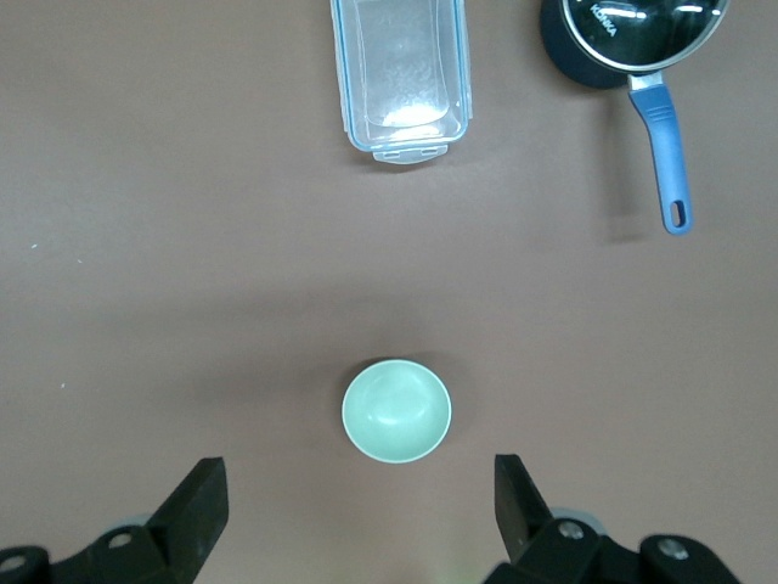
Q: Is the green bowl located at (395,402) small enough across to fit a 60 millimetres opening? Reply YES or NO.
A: NO.
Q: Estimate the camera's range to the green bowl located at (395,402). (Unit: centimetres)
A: 61.9 centimetres.
